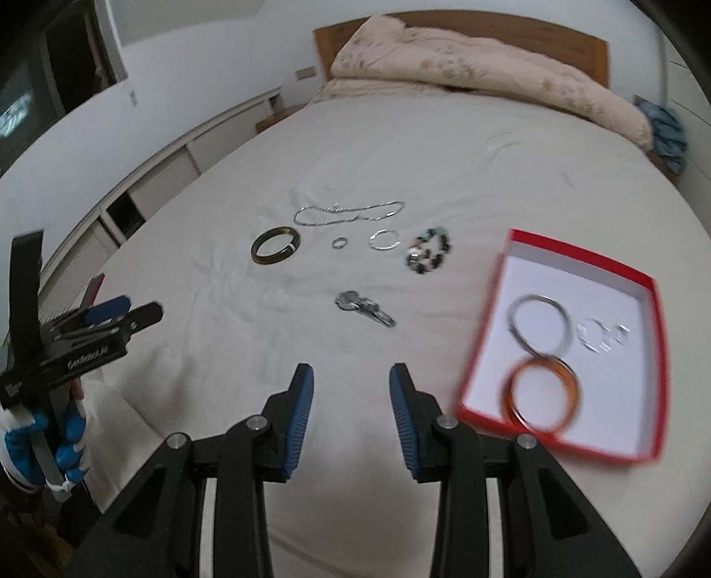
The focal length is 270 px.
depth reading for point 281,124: 101.8 centimeters
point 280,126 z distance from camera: 98.1 centimeters
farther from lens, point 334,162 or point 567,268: Point 334,162
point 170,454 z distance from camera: 5.7 centimeters
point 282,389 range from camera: 23.7 centimeters
